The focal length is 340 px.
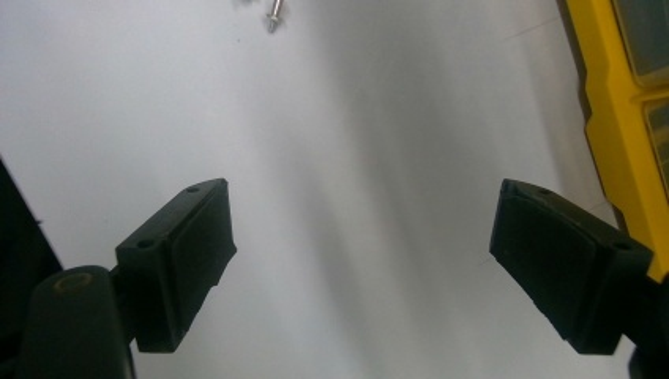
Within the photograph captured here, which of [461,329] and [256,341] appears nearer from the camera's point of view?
[256,341]

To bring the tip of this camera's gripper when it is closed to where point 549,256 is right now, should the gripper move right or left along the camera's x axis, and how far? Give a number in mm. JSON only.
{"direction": "right", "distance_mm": 41}

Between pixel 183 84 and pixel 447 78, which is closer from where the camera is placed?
pixel 183 84

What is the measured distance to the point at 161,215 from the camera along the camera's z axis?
76 mm

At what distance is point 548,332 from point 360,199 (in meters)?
0.16

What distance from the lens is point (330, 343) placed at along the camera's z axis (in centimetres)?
20.3

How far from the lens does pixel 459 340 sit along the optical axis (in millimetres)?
217

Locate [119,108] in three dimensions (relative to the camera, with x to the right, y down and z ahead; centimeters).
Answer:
(-10.8, -4.1, 17.2)

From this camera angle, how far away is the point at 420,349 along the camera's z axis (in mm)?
213

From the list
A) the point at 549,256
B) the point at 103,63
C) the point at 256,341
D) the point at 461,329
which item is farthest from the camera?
the point at 461,329

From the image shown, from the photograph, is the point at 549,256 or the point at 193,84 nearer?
the point at 549,256

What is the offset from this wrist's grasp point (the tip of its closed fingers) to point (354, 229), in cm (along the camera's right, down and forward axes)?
(0.3, 1.7, 8.6)

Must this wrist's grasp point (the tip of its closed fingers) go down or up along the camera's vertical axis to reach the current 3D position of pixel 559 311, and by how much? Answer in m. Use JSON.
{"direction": "down", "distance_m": 0.021}

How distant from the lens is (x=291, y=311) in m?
0.20

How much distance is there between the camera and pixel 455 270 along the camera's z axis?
0.693 feet

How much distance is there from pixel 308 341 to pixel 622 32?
0.24 metres

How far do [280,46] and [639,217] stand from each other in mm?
229

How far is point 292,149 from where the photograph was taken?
0.19 metres

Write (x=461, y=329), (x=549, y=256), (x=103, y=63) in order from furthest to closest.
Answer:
(x=461, y=329) > (x=103, y=63) > (x=549, y=256)

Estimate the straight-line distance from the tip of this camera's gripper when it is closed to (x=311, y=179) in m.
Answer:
0.08

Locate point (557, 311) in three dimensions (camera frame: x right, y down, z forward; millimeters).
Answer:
(50, 27, 76)

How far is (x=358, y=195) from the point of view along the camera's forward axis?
197mm

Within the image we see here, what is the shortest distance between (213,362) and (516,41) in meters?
0.26

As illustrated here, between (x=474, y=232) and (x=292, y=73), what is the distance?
0.468 ft

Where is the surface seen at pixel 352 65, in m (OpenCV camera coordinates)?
(0.010, -0.068, 0.189)

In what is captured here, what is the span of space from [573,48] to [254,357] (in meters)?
0.26

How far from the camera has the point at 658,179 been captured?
193 mm
